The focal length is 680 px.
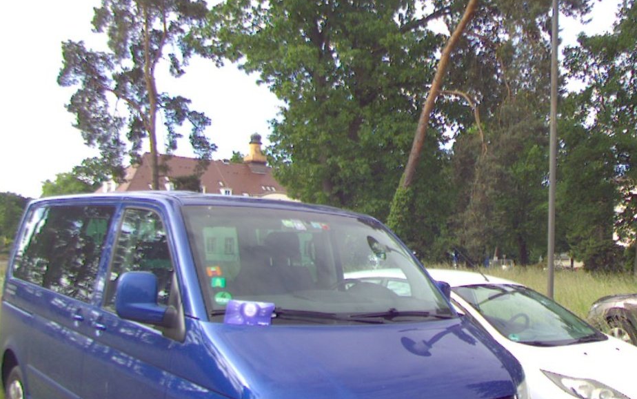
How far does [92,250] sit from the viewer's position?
4.48 m

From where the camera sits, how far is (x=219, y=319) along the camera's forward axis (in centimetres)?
310

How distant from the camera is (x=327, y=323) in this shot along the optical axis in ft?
10.4

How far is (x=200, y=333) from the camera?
3086 millimetres

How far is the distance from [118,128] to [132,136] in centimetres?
141

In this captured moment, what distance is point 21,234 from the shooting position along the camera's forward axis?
5922 mm

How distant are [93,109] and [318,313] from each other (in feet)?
159

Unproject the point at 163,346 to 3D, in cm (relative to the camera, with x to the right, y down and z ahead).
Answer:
(-74, 68, 334)

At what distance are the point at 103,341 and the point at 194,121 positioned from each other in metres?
45.4

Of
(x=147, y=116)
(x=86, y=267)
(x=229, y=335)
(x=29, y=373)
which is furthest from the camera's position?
(x=147, y=116)

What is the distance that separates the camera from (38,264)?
5.22m

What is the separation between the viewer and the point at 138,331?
11.7 ft

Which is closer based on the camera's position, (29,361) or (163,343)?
(163,343)

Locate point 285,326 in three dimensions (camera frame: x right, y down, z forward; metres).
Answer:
(-0.14, 0.55, 3.04)

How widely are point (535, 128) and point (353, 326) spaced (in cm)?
3046

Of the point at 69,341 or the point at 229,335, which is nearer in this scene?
the point at 229,335

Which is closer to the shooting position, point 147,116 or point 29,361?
point 29,361

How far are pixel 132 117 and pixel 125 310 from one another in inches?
1896

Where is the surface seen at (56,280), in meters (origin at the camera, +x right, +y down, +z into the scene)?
(-1.75, 0.54, 4.82)

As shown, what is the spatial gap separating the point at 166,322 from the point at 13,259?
3.21m

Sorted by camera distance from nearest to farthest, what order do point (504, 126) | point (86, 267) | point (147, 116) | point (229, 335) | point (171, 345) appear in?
point (229, 335), point (171, 345), point (86, 267), point (504, 126), point (147, 116)

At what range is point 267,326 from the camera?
3065 millimetres

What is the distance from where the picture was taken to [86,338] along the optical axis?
4157mm
